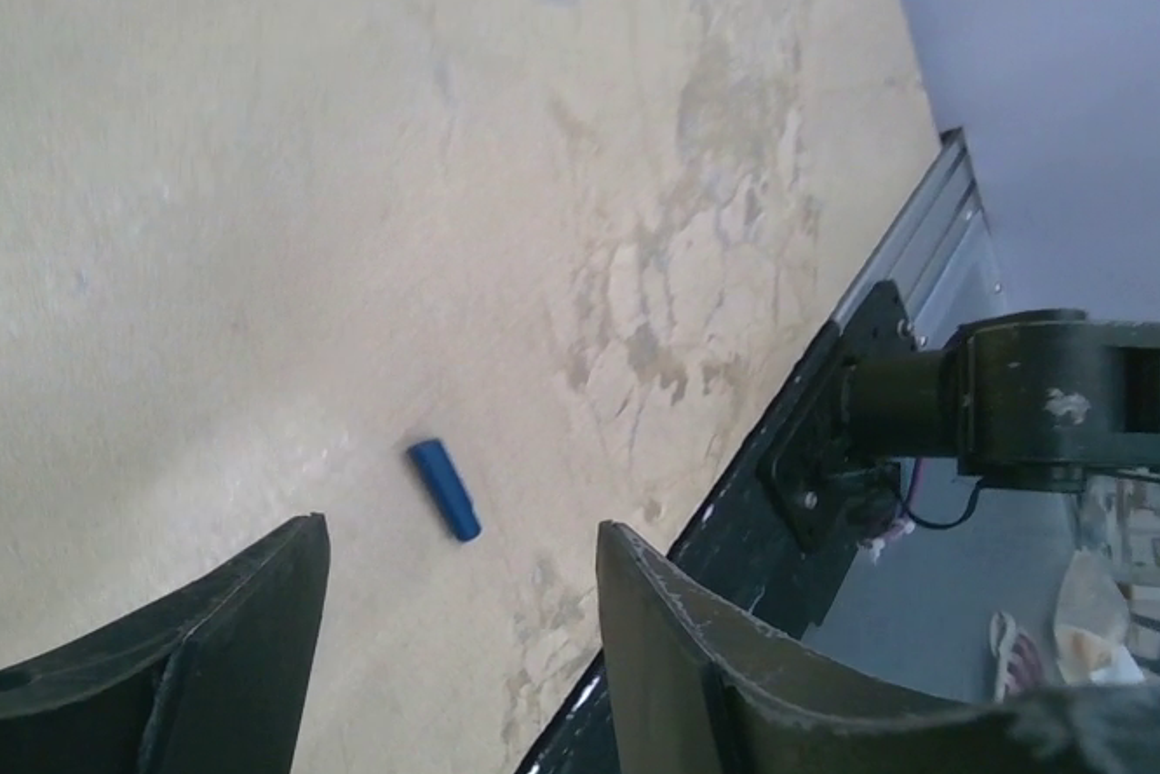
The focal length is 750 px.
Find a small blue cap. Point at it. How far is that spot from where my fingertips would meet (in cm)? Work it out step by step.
Where the fingertips would meet: pixel (458, 536), depth ≈ 14.8 cm
Small blue cap: pixel (443, 490), depth ≈ 27.1 cm
Forward = object depth - fingertip depth = 27.1 - 14.8 = 12.3 cm
Right of the fingertips ≈ -1.2 cm
Down from the fingertips ≈ 0.4 cm
Total distance = √(forward² + right² + down²) = √(12.3² + (-1.2)² + 0.4²) = 12.4 cm
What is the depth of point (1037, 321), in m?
0.35
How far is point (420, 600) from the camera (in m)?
0.27
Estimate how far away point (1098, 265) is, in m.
0.60
